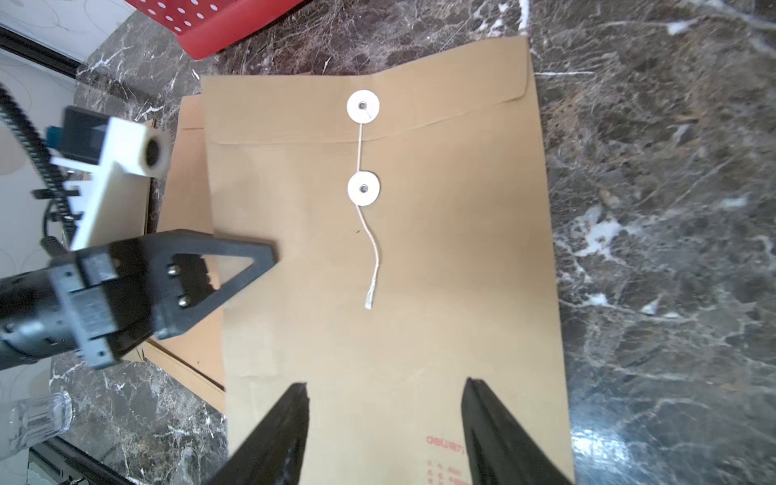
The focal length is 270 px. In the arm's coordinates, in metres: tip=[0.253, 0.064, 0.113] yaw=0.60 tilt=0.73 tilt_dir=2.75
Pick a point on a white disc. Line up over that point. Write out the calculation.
White disc: pixel (362, 102)
Going straight down, the gripper lands at: (453, 339)
Gap right in the image ≈ -0.066 m
Gap up in the image ≈ 0.172 m
Image right, in the arm's axes = (cos(yaw), sin(yaw)) = (cos(0.60), sin(0.60)) = (0.825, 0.565)
Image up, in the arm's axes = (-sin(yaw), cos(yaw)) = (-0.565, 0.825)
Move = gap right * image right + gap up * image up = -0.066 * (0.825, 0.565) + 0.172 * (-0.565, 0.825) = (-0.152, 0.105) m
New position = tip + move = (0.253, 0.064) + (-0.152, 0.105) = (0.101, 0.169) m
Length of the move = sqrt((-0.152)^2 + 0.105^2) = 0.185 m
Already lined up (within 0.02 m)? 0.185 >= 0.02, so no
